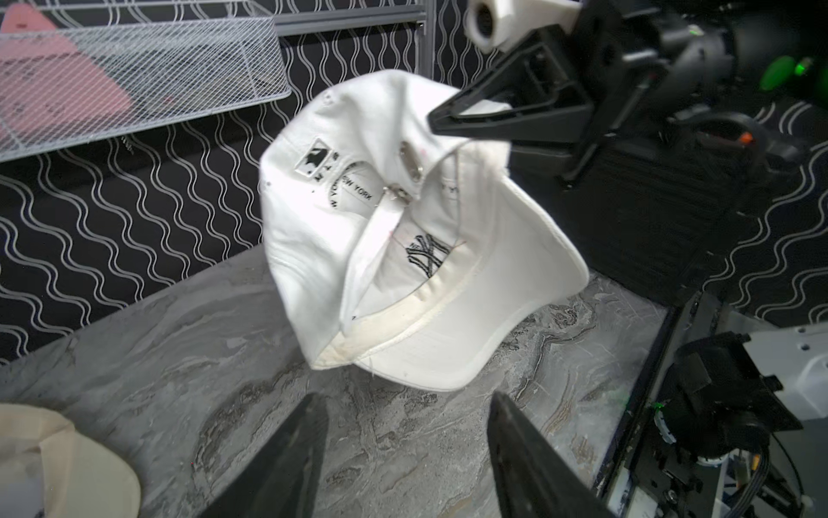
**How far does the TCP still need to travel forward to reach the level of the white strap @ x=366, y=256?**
11.8 centimetres

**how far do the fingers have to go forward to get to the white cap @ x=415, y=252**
15.2 centimetres

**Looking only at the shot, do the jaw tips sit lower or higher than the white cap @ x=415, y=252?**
lower

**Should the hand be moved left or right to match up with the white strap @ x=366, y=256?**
left

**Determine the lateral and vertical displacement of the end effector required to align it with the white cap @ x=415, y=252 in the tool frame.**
0.6 centimetres to the right, 2.7 centimetres down

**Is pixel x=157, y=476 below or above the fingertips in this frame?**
below

